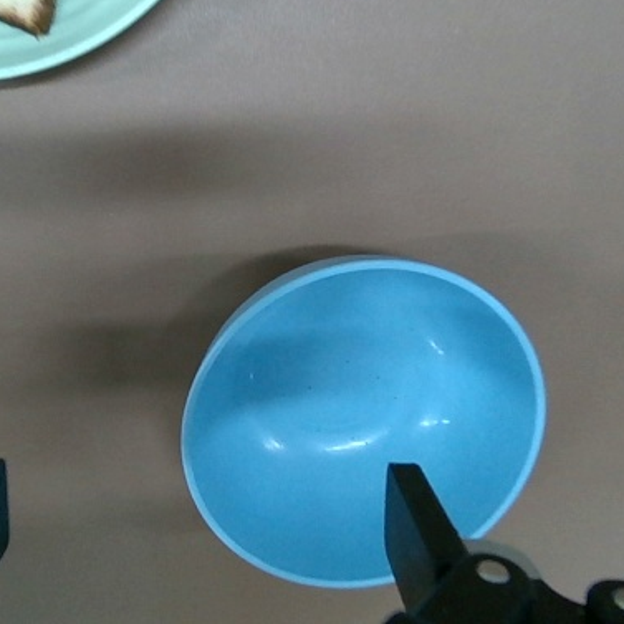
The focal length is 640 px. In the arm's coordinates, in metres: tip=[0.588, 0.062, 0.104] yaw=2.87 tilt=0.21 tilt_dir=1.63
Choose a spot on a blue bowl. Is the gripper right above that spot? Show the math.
Blue bowl: at (363, 399)
Spot straight below the gripper: (198, 372)
Offset right in the image ≈ 0.070 m
Offset up in the image ≈ -0.043 m
Image right, in the arm's axes = (cos(yaw), sin(yaw)) = (cos(2.87), sin(2.87)) = (-0.963, 0.268)
Image up, in the arm's axes = (-sin(yaw), cos(yaw)) = (-0.268, -0.963)
Move = offset right × image right + offset up × image up = 0.070 × (-0.963, 0.268) + (-0.043) × (-0.268, -0.963) = (-0.056, 0.060) m
New position = tip + move = (0.588, 0.062) + (-0.056, 0.060) = (0.532, 0.122) m
Distance to move = √((-0.056)² + 0.060²) = 0.082 m
Lined up (within 0.02 m)? 0.082 ≥ 0.02, so no
